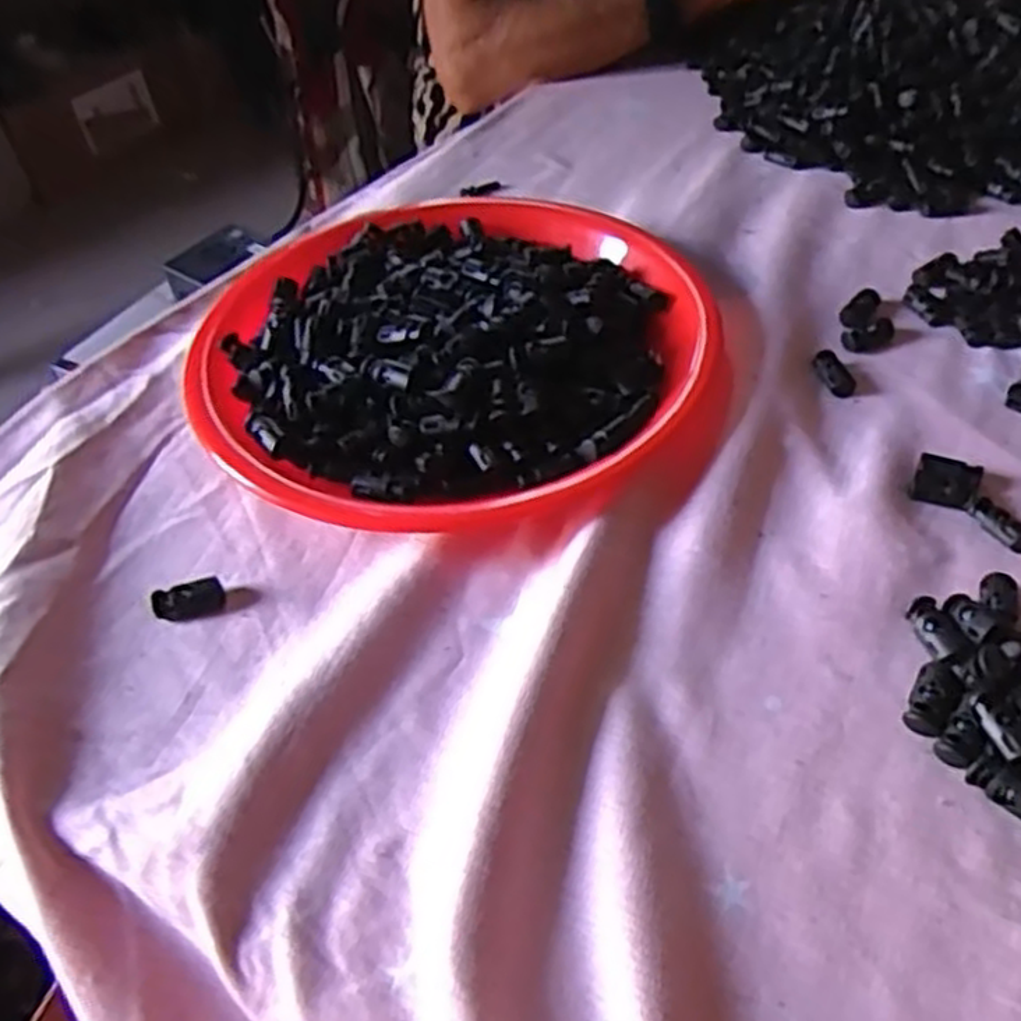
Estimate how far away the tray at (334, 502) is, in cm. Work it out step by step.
Edge pixels: (182, 407), (720, 319)
Physical size: about 28.4 cm
Apparent size = sqrt((720 - 182)^2 + (407 - 319)^2) = 545 px
Focal length: about 930 px
Depth = focal length * physical size / apparent size = 930 * 28.4 / 545 = 48.5 cm
